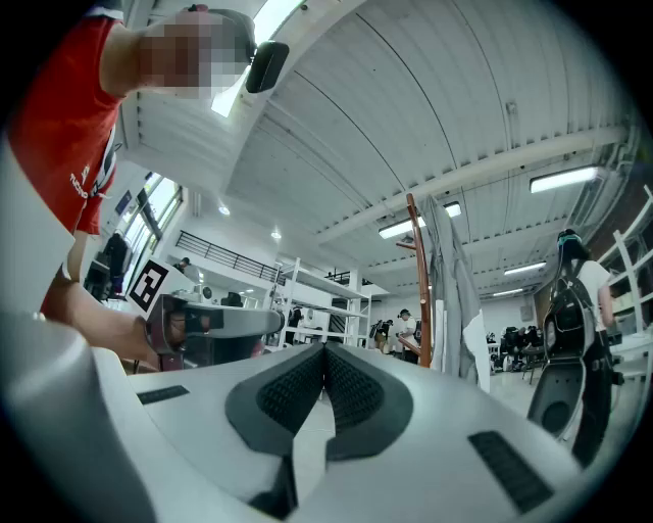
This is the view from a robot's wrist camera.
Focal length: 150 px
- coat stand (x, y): <423, 286>
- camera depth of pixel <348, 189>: 6.5 feet.
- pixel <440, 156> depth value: 4.2 feet.
